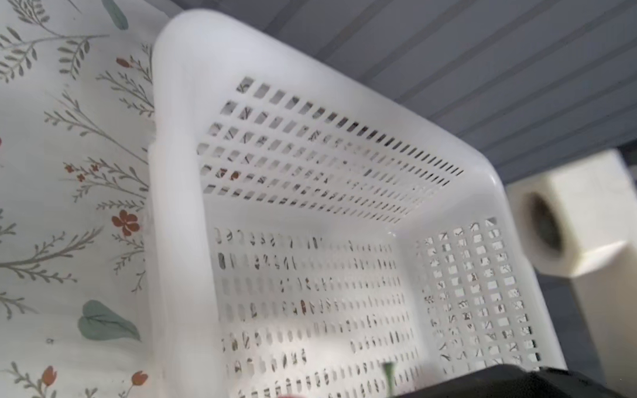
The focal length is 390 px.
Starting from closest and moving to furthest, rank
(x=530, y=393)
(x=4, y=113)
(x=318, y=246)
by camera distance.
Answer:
(x=530, y=393)
(x=4, y=113)
(x=318, y=246)

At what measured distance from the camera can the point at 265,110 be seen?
206 millimetres

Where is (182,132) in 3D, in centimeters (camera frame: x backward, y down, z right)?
(-13.4, -2.1, -4.7)

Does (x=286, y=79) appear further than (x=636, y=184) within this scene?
Yes

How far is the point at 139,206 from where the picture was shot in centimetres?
21.9

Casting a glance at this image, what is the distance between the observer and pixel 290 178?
0.874 ft

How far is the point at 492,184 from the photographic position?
381mm

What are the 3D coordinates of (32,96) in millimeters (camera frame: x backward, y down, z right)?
(-195, -50, -151)

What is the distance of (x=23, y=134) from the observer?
185 millimetres

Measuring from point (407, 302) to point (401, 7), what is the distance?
0.825ft

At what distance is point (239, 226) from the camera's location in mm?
265

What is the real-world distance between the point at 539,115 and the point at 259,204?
0.404m

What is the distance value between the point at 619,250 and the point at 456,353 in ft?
0.945

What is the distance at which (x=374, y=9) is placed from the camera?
0.370m

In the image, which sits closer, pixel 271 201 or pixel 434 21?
pixel 271 201

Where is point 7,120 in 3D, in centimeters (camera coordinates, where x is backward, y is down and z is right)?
(-18.1, -3.7, -15.4)

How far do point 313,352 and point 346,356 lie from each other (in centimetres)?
3.8

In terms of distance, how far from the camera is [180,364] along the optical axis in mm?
105

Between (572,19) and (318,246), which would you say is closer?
(318,246)

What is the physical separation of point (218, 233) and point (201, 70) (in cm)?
11.1

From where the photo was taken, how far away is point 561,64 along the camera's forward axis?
1.502 ft

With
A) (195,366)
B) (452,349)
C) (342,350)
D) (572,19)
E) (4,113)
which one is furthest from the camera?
(572,19)

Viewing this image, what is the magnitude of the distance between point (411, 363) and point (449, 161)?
172 mm
